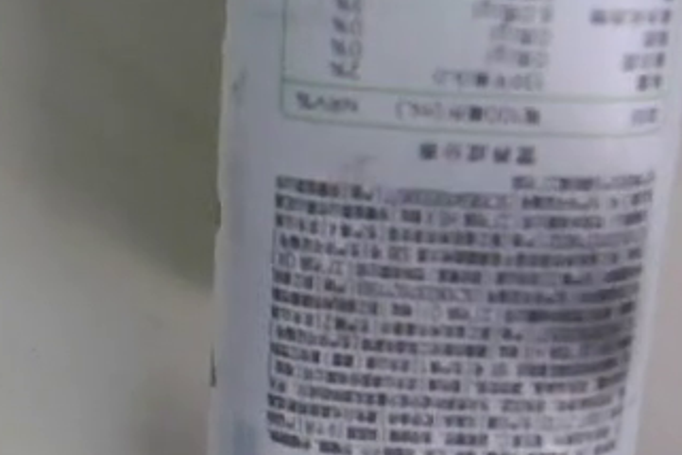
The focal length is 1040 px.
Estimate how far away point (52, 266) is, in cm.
19.3
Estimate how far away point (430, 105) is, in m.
0.120
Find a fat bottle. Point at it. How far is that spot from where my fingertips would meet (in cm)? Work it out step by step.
Where the fingertips would meet: pixel (352, 420), depth ≈ 12.0 cm
Fat bottle: pixel (449, 83), depth ≈ 11.9 cm
Ahead = object depth − fingertip depth = 11.9 − 12.0 = -0.1 cm
Right of the fingertips ≈ 1.1 cm
Down from the fingertips ≈ -3.9 cm
Distance = √(ahead² + right² + down²) = √((-0.1)² + 1.1² + (-3.9)²) = 4.1 cm
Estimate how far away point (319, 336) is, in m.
0.129
